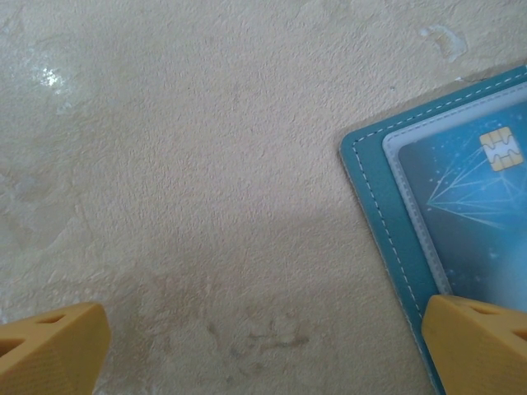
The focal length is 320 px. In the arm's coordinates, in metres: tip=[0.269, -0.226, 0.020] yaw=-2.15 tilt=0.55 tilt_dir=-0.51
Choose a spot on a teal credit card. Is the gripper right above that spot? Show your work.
Teal credit card: at (438, 170)
Spot straight below the gripper: (263, 307)
Error right in the picture ≈ 0.049 m
Error up in the picture ≈ 0.042 m
Picture right, in the arm's axes = (cos(yaw), sin(yaw)) = (cos(-2.15), sin(-2.15)) = (-0.547, -0.837)
Picture up, in the arm's axes = (-sin(yaw), cos(yaw)) = (0.837, -0.547)
Move = error right × picture right + error up × picture up = 0.049 × (-0.547, -0.837) + 0.042 × (0.837, -0.547) = (0.008, -0.064) m
New position = tip + move = (0.269, -0.226) + (0.008, -0.064) = (0.277, -0.290) m
Length of the move = √(0.008² + (-0.064)²) = 0.064 m
Lined up (within 0.02 m)? 0.064 ≥ 0.02, so no
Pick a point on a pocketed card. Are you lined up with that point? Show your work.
Pocketed card: at (458, 162)
Spot straight below the gripper: (263, 307)
Error right in the picture ≈ 0.055 m
Error up in the picture ≈ 0.044 m
Picture right, in the arm's axes = (cos(yaw), sin(yaw)) = (cos(-2.15), sin(-2.15)) = (-0.547, -0.837)
Picture up, in the arm's axes = (-sin(yaw), cos(yaw)) = (0.837, -0.547)
Move = error right × picture right + error up × picture up = 0.055 × (-0.547, -0.837) + 0.044 × (0.837, -0.547) = (0.007, -0.070) m
New position = tip + move = (0.269, -0.226) + (0.007, -0.070) = (0.276, -0.296) m
Length of the move = √(0.007² + (-0.070)²) = 0.070 m
Lined up (within 0.02 m)? 0.070 ≥ 0.02, so no
